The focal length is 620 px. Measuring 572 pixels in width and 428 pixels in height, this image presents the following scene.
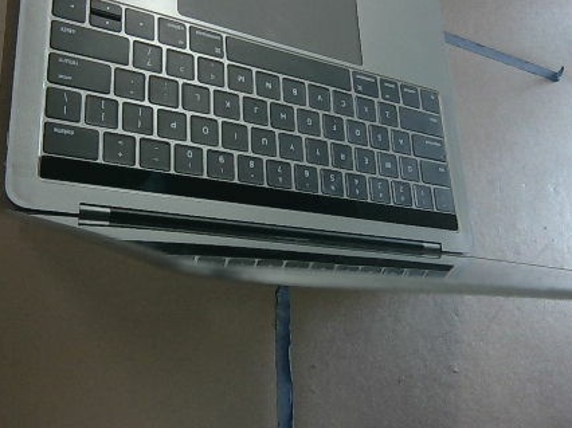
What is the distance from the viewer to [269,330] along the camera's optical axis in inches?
13.52

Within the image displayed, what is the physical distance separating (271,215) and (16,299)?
0.142 metres

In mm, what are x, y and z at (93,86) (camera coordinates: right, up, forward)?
(-98, 65, 313)

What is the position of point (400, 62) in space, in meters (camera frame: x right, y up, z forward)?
(0.083, 0.109, 0.452)

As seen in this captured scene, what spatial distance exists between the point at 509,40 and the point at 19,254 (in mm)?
450

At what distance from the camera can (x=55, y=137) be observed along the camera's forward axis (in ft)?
0.972

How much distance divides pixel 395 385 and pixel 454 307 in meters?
0.077

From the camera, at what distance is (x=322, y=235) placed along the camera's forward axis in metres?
0.371

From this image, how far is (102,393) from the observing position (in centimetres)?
28.6

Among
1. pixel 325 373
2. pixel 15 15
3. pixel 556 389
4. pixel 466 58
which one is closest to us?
pixel 15 15

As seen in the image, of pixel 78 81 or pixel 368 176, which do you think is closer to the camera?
pixel 78 81

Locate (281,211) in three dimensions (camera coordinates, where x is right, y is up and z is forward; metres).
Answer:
(-0.003, 0.002, 0.358)

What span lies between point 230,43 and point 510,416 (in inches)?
12.07

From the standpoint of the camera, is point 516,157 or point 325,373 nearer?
point 325,373

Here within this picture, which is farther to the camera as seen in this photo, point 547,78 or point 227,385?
point 547,78

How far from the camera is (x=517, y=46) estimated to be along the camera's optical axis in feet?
1.828

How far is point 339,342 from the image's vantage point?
0.367 m

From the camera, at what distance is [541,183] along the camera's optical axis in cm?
52.1

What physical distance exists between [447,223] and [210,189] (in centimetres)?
18.0

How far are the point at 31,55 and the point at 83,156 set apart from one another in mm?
56

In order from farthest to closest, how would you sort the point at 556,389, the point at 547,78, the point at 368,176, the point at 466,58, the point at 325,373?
the point at 547,78
the point at 466,58
the point at 556,389
the point at 368,176
the point at 325,373

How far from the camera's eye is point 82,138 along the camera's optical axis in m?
0.304

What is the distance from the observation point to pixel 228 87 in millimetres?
361
